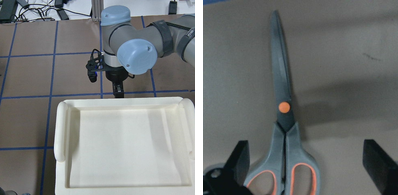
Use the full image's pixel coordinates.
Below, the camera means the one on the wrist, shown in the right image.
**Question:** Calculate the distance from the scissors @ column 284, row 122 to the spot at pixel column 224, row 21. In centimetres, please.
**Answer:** Straight line: 10.1 cm.

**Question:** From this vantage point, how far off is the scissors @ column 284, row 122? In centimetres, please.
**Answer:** 17.1 cm or so.

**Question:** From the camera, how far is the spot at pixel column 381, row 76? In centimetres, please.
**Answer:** Its depth is about 16.9 cm.

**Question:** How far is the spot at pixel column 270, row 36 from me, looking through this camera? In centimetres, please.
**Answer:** It's 16.0 cm away.

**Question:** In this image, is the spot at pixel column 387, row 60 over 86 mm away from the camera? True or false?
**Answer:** True

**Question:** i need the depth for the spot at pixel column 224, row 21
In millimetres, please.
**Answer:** Estimated at 156 mm.

